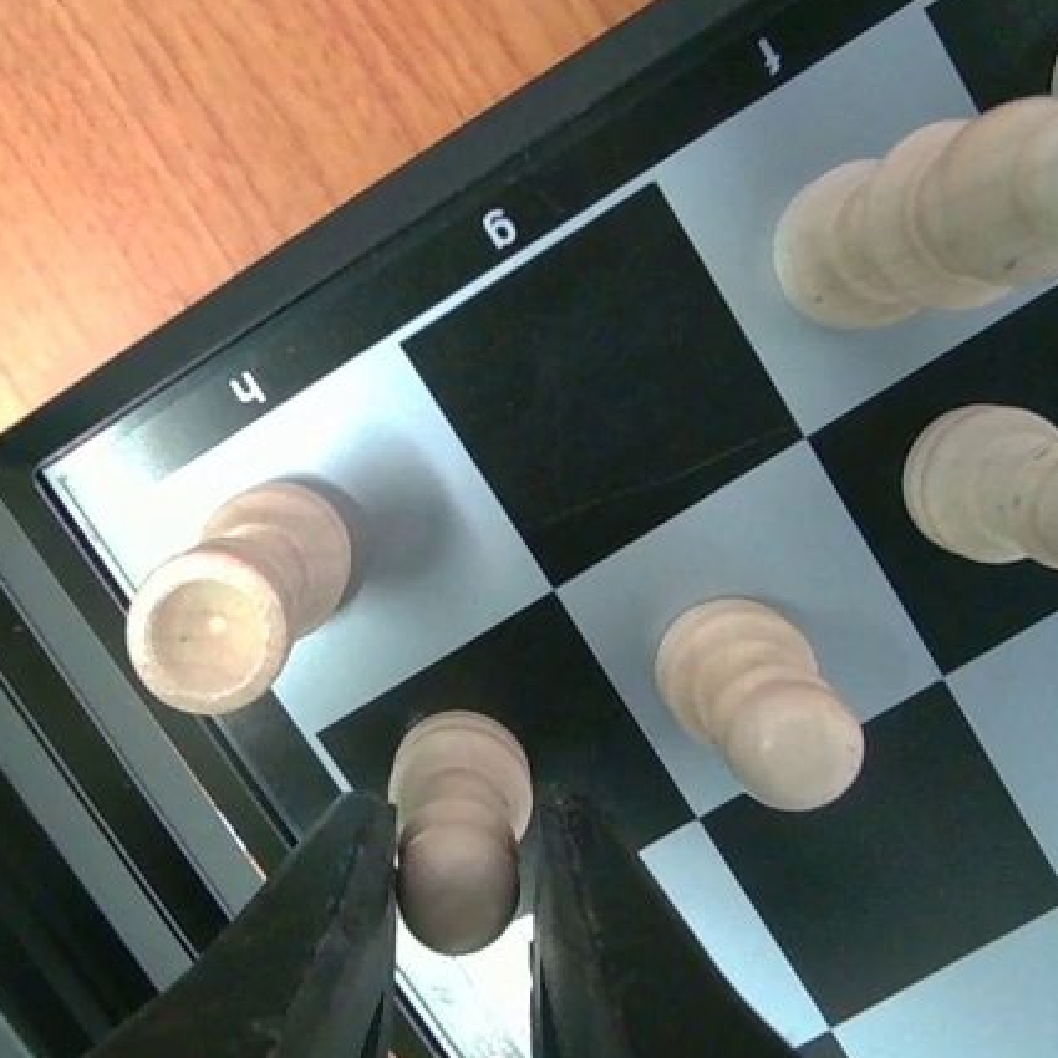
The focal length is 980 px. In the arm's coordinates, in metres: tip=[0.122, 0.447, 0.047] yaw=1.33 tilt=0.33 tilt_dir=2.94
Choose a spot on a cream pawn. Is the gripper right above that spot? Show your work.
Cream pawn: at (461, 817)
Where the gripper would land: (477, 849)
Error right in the image ≈ -0.001 m
Error up in the image ≈ 0.004 m
Image right, in the arm's axes = (cos(yaw), sin(yaw)) = (cos(1.33), sin(1.33)) = (0.238, 0.971)
Image up, in the arm's axes = (-sin(yaw), cos(yaw)) = (-0.971, 0.238)
Move = error right × image right + error up × image up = -0.001 × (0.238, 0.971) + 0.004 × (-0.971, 0.238) = (-0.004, 0.000) m
Goal = tip + move = (0.122, 0.447) + (-0.004, 0.000) = (0.118, 0.447) m
Distance to move = √((-0.004)² + 0.000²) = 0.004 m
Lined up (within 0.02 m)? 0.004 < 0.02, so yes
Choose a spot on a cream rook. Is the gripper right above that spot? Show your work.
Cream rook: at (237, 593)
Where the gripper would land: (477, 849)
Error right in the image ≈ -0.018 m
Error up in the image ≈ 0.028 m
Image right, in the arm's axes = (cos(yaw), sin(yaw)) = (cos(1.33), sin(1.33)) = (0.238, 0.971)
Image up, in the arm's axes = (-sin(yaw), cos(yaw)) = (-0.971, 0.238)
Move = error right × image right + error up × image up = -0.018 × (0.238, 0.971) + 0.028 × (-0.971, 0.238) = (-0.031, -0.011) m
Goal = tip + move = (0.122, 0.447) + (-0.031, -0.011) = (0.091, 0.436) m
Distance to move = √((-0.031)² + (-0.011)²) = 0.033 m
Lined up (within 0.02 m)? 0.033 ≥ 0.02, so no
